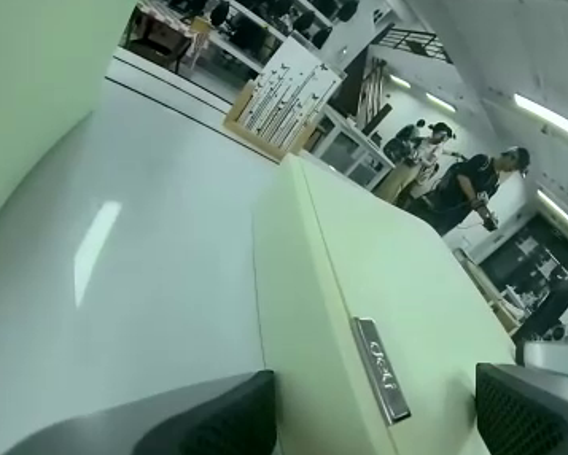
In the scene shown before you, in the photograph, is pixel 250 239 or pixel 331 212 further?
pixel 250 239

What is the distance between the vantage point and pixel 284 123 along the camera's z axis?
0.325 metres

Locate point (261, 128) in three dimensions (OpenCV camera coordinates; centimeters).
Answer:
(-3.4, -13.0, 32.4)

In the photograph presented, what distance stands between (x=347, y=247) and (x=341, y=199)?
30mm

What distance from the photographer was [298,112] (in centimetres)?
32.2

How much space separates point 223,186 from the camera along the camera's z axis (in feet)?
0.722

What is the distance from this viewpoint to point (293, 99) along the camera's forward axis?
31.4cm

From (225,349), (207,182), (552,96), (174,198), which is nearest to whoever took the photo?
(225,349)

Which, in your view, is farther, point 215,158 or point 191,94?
point 191,94

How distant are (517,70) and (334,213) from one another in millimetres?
3968

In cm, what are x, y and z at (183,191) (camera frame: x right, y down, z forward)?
(-7.5, -2.7, 18.8)

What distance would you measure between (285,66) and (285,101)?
0.045m

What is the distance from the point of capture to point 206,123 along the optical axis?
0.288 meters

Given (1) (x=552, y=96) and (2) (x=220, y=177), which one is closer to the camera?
(2) (x=220, y=177)

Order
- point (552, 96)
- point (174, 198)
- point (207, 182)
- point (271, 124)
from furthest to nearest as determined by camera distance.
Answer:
point (552, 96), point (271, 124), point (207, 182), point (174, 198)

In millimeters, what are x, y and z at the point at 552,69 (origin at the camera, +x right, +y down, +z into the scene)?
(2627, -1930, 1301)

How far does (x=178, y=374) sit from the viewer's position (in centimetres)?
9.5

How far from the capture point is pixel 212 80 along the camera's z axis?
276.5cm

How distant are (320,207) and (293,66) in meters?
0.265

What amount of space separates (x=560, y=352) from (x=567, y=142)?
3719 mm

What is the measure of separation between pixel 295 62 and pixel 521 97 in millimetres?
3275

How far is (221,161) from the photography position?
0.249m

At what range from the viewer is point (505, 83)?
2.355m
